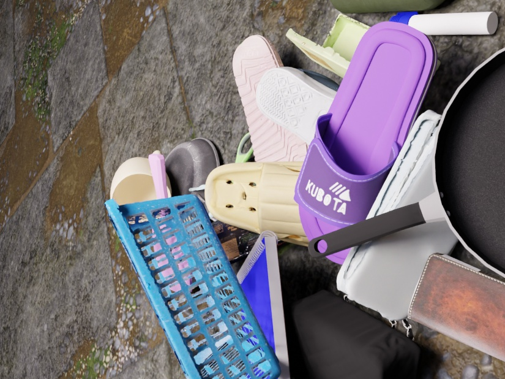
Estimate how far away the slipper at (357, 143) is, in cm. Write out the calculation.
Opposite edges: (412, 27), (308, 236)
Real span parallel to the image plane ≈ 24.5 cm
Apparent span = √((412 - 308)² + (236 - 27)²) = 233 px
Focal length ≈ 560 px
Depth = focal length × real span / apparent span = 560 × 24.5 / 233 = 58.9 cm
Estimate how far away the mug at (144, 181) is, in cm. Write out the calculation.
Opposite edges: (110, 188), (168, 179)
Real span parallel to the image plane ≈ 9.9 cm
Apparent span = √((168 - 110)² + (188 - 179)²) = 59 px
Depth = focal length × real span / apparent span = 560 × 9.9 / 59 = 94.0 cm
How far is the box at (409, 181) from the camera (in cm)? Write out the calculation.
Opposite edges: (439, 114), (348, 296)
Real span parallel to the image plane ≈ 21.2 cm
Apparent span = √((439 - 348)² + (296 - 114)²) = 203 px
Depth = focal length × real span / apparent span = 560 × 21.2 / 203 = 58.5 cm
